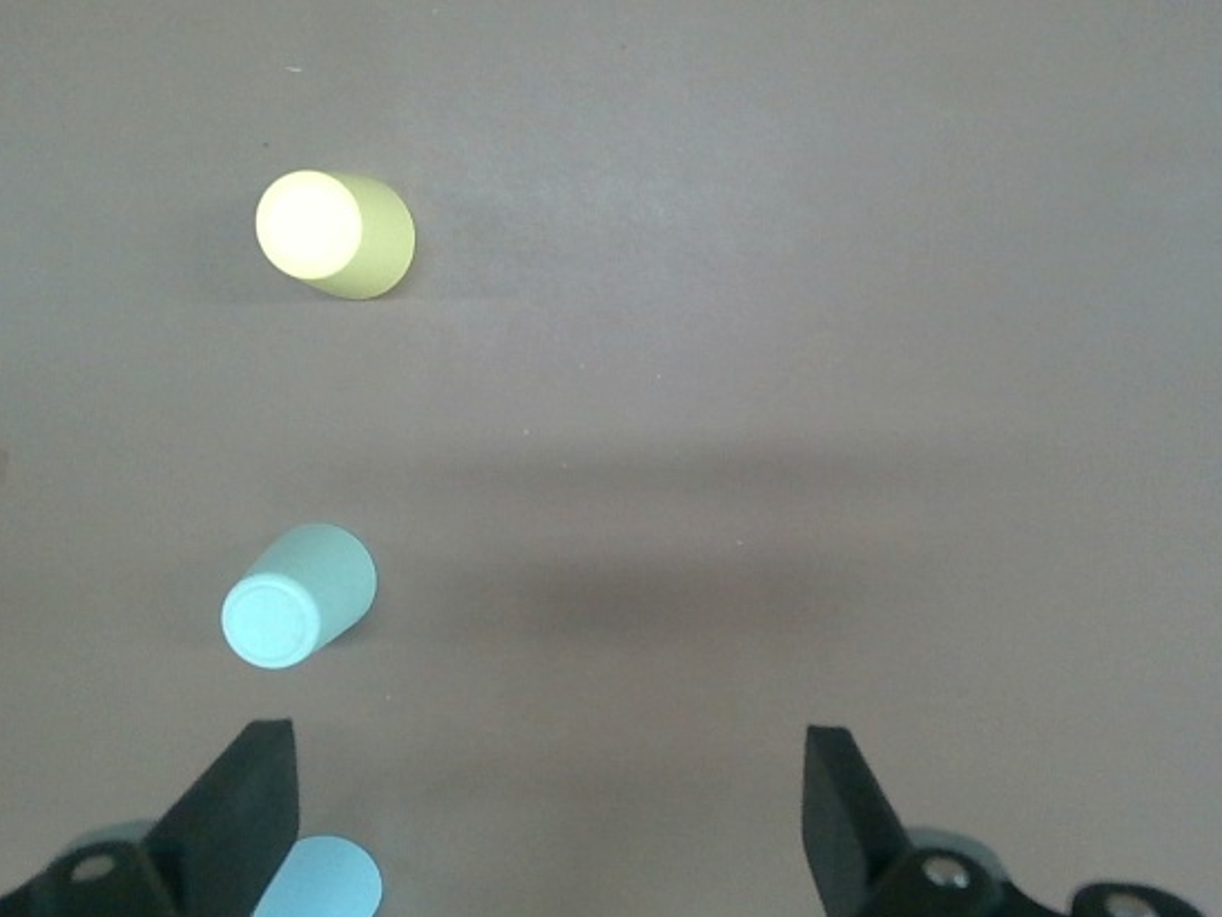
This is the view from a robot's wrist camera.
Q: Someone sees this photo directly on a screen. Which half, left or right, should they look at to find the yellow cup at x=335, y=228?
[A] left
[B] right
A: [A] left
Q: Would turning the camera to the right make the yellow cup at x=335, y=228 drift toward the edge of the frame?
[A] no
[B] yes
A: [B] yes
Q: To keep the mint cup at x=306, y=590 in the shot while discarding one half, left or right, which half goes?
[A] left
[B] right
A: [B] right
